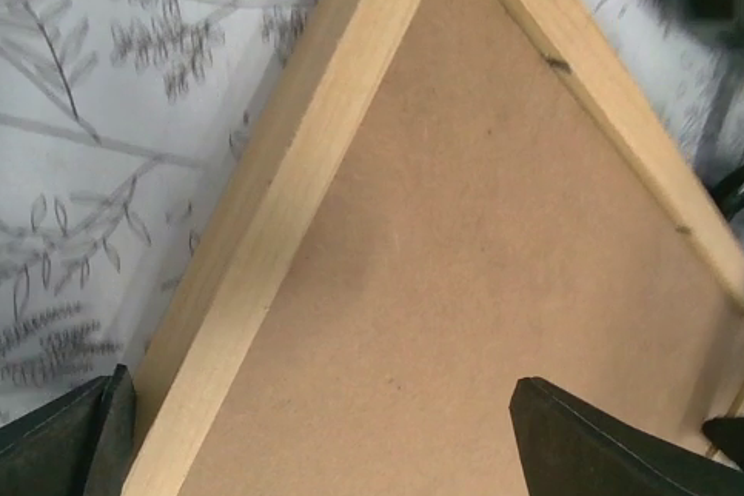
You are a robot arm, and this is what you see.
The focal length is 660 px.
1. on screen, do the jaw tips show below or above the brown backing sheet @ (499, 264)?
below
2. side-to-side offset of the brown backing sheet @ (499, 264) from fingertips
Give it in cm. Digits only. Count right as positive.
5.8
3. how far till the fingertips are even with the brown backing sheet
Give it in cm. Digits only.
7.0
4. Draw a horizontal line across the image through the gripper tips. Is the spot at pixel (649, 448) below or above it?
below
